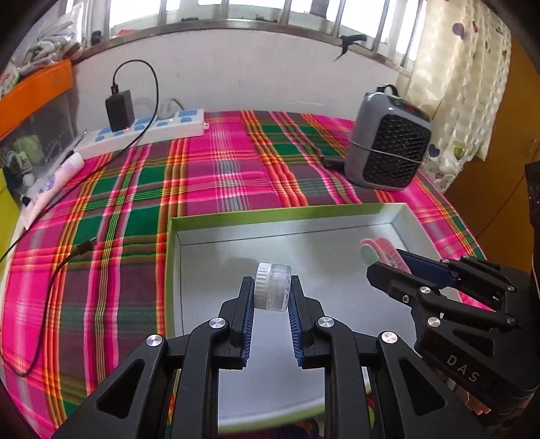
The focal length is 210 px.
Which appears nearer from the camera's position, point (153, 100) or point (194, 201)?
point (194, 201)

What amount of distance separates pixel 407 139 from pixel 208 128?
0.31 meters

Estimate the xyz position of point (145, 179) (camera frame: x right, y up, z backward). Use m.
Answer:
(-0.155, 0.063, -0.221)

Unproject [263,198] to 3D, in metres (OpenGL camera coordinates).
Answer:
(-0.007, 0.034, -0.221)

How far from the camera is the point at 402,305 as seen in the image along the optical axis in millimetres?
159

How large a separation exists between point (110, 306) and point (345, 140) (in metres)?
0.44

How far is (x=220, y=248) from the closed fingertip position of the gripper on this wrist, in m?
0.06

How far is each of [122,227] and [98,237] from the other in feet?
0.10

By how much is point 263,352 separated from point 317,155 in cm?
27.9

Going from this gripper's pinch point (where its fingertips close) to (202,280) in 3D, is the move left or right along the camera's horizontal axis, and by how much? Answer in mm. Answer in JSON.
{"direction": "left", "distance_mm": 53}

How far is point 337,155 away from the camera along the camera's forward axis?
0.32 m

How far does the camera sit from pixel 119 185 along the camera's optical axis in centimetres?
21.1

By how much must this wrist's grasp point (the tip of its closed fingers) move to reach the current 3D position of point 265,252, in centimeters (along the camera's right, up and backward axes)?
(-0.4, 1.5, -4.8)

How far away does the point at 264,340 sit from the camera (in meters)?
0.13

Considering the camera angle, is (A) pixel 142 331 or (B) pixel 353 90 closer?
(A) pixel 142 331

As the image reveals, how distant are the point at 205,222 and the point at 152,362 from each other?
0.387ft

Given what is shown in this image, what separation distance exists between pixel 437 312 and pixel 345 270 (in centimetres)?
10.6

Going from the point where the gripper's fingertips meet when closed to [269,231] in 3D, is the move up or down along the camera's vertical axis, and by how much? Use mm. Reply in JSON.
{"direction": "up", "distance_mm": 33}

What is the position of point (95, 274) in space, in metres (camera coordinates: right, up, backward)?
(-0.160, -0.041, -0.137)

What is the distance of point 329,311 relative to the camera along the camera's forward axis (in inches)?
5.96

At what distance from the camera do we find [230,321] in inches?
3.17

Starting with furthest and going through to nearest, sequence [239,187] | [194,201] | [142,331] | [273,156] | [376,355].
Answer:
1. [273,156]
2. [239,187]
3. [194,201]
4. [142,331]
5. [376,355]

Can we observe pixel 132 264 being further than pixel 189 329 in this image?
Yes

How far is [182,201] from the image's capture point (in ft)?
0.67

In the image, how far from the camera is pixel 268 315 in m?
0.14

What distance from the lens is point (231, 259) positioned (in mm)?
170

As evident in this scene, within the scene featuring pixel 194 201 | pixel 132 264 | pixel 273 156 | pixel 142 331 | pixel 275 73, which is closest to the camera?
pixel 142 331
